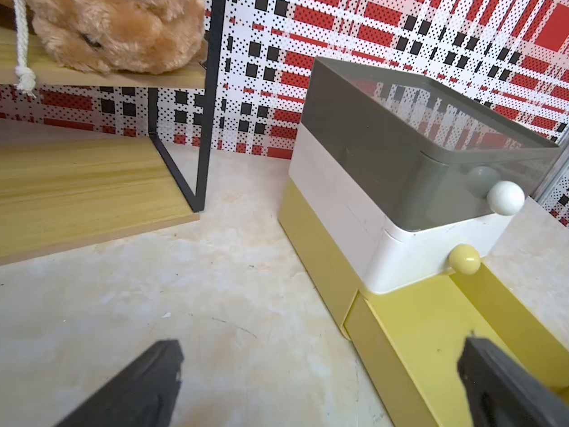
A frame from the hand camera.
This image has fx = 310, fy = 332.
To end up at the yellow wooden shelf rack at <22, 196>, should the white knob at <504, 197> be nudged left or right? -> left
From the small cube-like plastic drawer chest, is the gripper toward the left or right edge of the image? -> left
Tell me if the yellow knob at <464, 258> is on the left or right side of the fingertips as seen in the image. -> right
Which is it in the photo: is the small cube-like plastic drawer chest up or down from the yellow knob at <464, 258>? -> up
